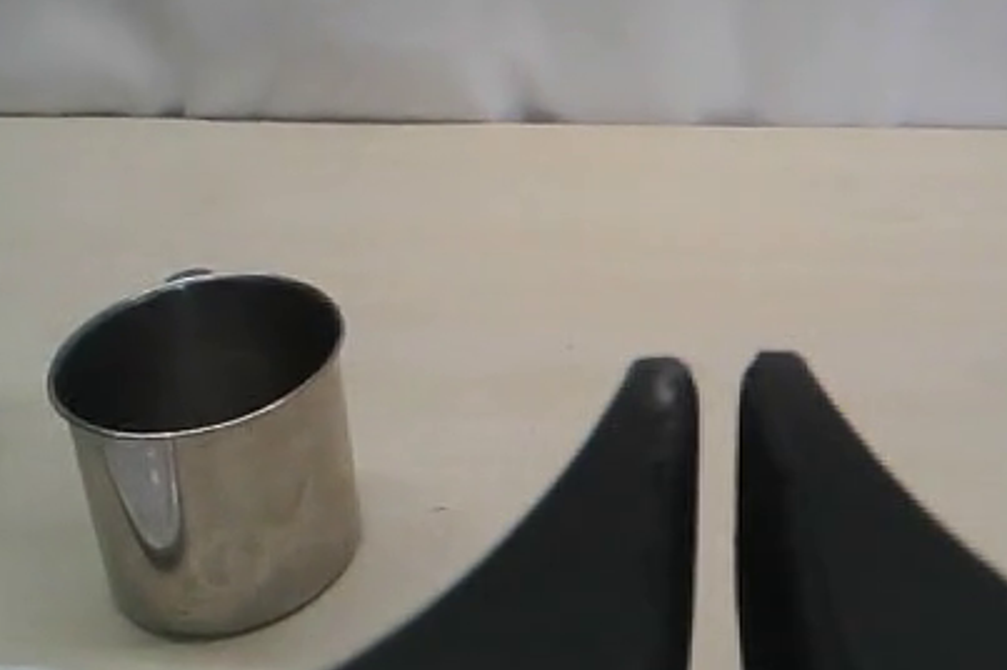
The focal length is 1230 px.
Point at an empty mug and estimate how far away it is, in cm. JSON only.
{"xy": [213, 451], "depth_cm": 35.0}
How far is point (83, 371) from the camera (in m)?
0.375
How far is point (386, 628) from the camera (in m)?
0.385
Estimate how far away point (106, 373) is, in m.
0.385
